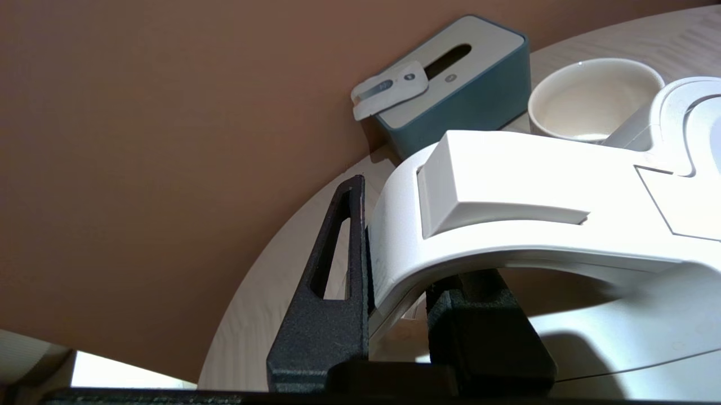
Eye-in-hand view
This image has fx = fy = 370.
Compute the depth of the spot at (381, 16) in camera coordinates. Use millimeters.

413 mm

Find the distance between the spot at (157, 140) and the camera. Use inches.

15.3 in

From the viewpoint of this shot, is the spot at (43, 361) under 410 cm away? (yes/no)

yes

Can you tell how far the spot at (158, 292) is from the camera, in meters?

0.513 m

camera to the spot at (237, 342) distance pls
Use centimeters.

42.0 cm

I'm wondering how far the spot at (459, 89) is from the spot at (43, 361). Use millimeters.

2182 mm

